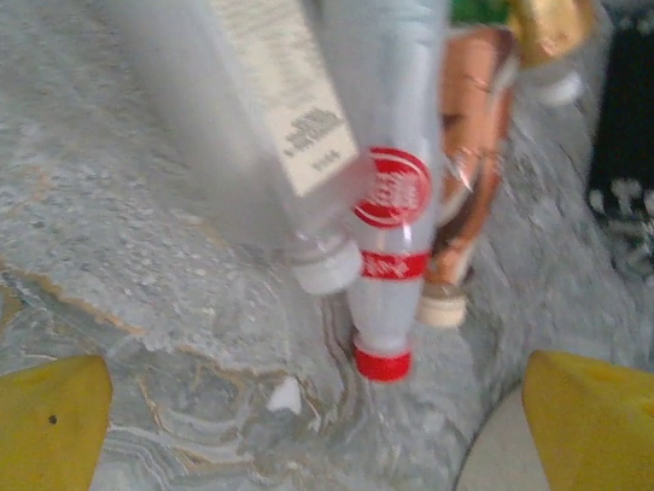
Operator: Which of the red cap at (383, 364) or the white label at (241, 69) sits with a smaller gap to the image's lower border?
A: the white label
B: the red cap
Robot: B
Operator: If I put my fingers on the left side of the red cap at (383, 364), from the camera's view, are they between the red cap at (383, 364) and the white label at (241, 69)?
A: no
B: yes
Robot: B
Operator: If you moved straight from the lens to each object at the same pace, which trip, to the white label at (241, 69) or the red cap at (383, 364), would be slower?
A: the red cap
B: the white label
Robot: A
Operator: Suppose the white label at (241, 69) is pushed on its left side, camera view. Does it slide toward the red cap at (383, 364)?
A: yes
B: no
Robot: A
